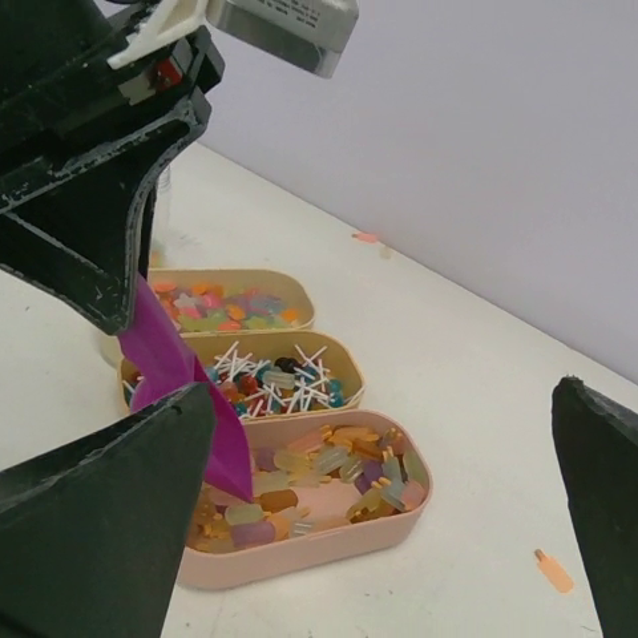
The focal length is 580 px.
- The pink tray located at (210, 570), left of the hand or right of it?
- left
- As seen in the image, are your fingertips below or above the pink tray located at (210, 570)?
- above
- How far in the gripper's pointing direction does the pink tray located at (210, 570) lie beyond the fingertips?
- 0.020 meters
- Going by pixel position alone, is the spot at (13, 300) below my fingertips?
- no
